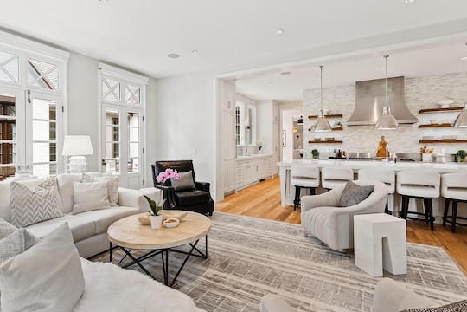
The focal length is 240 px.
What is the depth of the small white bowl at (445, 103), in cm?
552.7
